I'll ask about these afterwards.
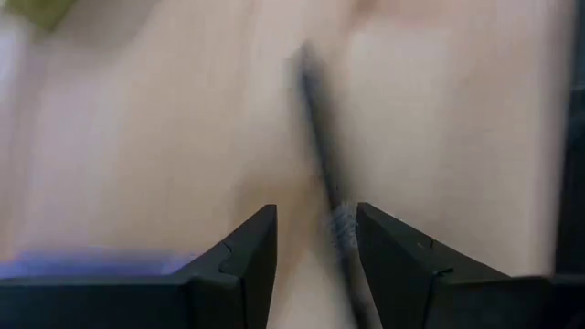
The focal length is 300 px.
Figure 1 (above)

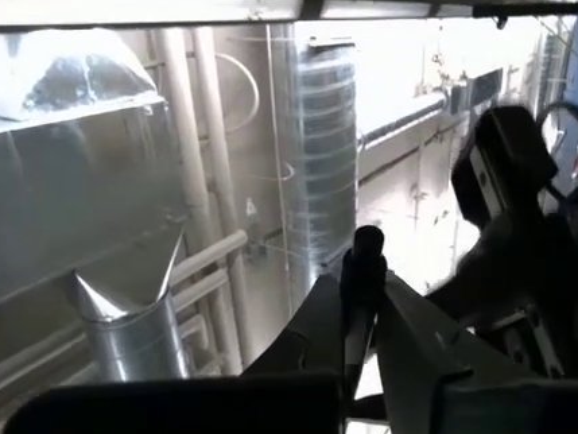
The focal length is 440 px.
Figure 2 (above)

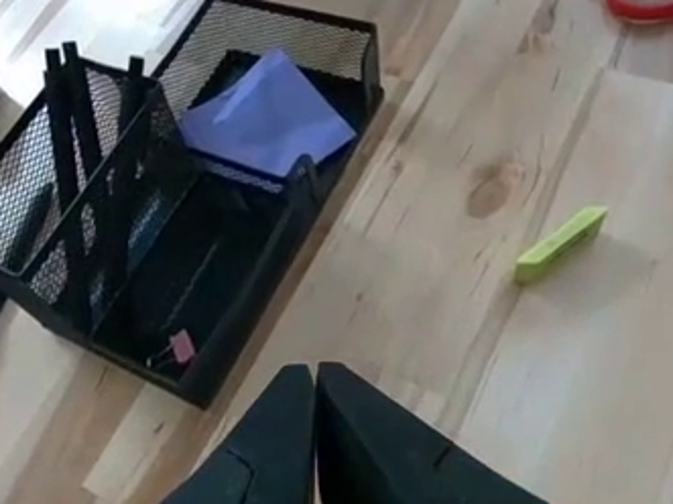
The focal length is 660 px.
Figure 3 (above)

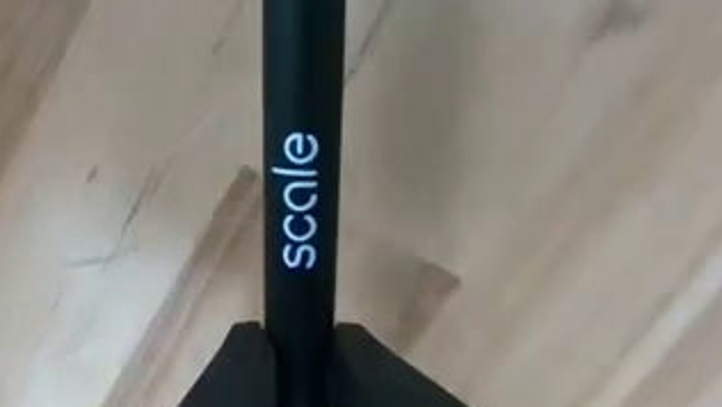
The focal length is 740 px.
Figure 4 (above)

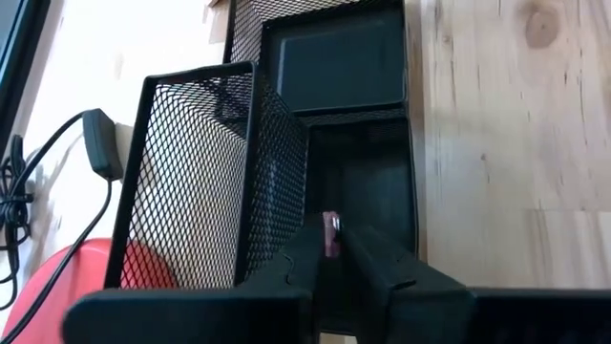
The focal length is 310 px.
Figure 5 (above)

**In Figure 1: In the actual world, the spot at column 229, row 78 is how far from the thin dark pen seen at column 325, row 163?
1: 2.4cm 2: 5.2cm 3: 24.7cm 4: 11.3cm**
2

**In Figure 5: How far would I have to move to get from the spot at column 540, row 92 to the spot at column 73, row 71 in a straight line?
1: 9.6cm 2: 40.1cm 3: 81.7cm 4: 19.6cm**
2

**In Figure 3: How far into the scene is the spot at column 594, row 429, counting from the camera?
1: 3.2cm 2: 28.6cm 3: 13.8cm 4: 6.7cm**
2

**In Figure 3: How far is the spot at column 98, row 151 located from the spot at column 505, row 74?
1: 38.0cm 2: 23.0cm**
2

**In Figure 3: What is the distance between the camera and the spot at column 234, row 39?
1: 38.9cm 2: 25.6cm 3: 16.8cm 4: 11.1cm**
1

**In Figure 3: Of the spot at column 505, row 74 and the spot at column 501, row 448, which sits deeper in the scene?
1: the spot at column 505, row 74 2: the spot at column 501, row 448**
1

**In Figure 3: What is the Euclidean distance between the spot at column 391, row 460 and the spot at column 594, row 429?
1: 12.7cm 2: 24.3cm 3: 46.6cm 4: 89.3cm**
2

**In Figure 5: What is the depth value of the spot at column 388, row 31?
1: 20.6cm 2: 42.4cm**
1

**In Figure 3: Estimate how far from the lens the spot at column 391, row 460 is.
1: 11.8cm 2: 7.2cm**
2

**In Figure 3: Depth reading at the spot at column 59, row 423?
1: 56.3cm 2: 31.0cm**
2

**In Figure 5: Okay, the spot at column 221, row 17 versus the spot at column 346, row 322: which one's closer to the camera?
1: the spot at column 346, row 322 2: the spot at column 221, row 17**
1

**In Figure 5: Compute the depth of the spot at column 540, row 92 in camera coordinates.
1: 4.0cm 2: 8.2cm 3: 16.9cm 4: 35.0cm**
3

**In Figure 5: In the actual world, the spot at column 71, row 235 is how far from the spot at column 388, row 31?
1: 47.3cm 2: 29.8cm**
2

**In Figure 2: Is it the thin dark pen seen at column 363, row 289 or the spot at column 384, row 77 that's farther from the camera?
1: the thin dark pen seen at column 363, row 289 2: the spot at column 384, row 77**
2

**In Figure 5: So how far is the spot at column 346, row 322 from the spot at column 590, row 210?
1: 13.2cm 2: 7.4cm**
1

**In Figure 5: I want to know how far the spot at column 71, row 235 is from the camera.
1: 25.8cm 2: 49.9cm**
1

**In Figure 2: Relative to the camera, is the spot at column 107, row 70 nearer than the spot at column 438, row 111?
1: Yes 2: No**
1

